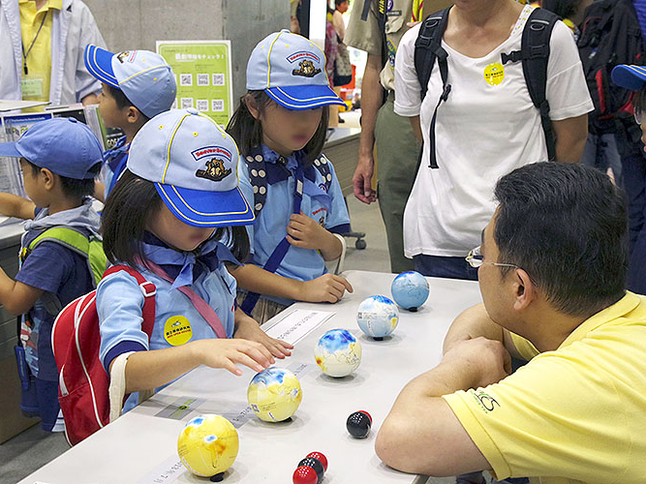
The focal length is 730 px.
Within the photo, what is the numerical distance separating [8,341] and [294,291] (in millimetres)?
1445

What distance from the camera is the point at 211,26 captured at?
12.8ft

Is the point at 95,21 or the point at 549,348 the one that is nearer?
the point at 549,348

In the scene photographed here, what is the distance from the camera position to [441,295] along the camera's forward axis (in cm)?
214

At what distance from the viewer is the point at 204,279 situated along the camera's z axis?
5.83 feet

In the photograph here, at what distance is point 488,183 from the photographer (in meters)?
2.21

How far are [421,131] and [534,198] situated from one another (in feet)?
4.35

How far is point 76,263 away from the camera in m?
2.53

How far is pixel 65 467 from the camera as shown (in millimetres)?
1215

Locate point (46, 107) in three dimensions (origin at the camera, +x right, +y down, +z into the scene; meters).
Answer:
(-1.19, -0.58, 3.15)

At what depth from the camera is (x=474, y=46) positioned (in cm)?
221

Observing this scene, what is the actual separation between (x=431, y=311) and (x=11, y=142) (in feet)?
5.42

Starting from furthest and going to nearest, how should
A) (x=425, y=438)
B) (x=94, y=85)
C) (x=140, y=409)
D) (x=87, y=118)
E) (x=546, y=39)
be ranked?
(x=94, y=85)
(x=87, y=118)
(x=546, y=39)
(x=140, y=409)
(x=425, y=438)

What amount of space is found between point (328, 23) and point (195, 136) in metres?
5.94

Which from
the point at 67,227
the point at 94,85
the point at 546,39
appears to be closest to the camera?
the point at 546,39

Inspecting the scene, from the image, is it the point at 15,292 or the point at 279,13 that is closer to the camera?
the point at 15,292

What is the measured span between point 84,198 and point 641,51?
8.69 feet

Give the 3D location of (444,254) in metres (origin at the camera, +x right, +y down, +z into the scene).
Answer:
(0.38, 0.04, 2.31)

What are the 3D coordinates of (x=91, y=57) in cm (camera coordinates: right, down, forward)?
(-88, -70, 279)

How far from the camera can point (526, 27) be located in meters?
2.17

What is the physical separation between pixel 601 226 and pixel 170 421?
85cm

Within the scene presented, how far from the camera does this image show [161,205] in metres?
1.67
